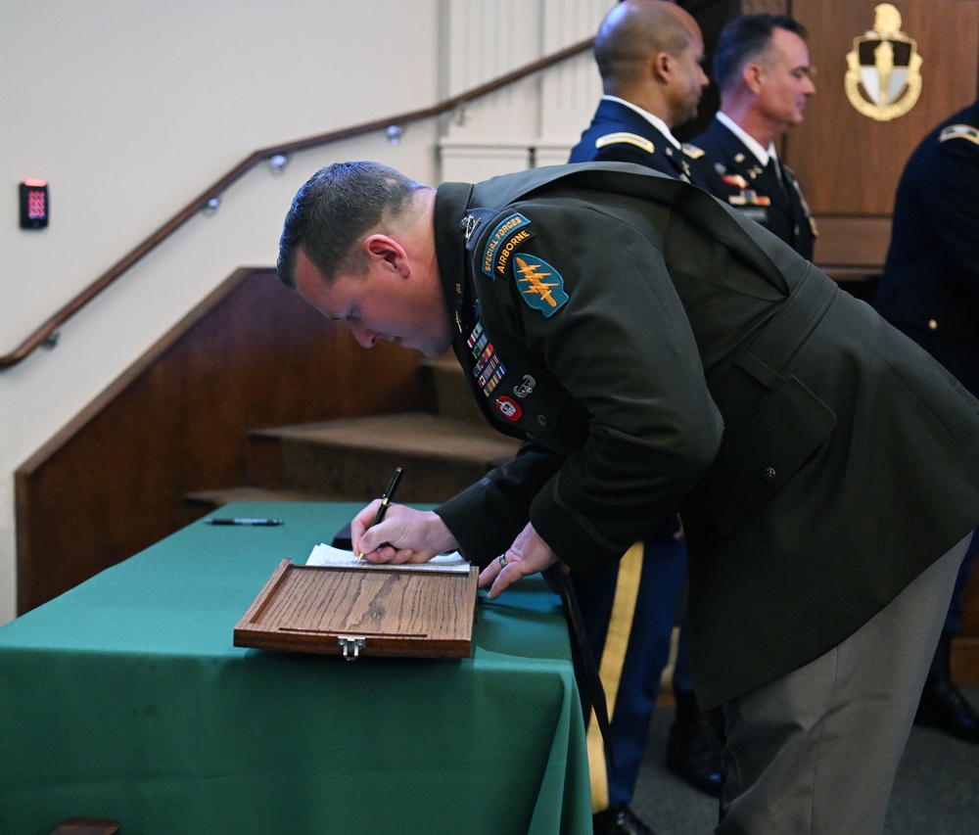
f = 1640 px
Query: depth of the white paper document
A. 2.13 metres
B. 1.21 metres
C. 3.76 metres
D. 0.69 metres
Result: A.
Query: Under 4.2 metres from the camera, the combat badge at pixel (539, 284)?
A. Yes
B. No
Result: A.
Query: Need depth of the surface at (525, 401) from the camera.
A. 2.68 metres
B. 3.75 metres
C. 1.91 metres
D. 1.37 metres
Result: C.
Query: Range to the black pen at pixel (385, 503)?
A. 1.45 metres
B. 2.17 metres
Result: B.
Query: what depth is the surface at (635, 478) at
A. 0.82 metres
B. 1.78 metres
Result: B.
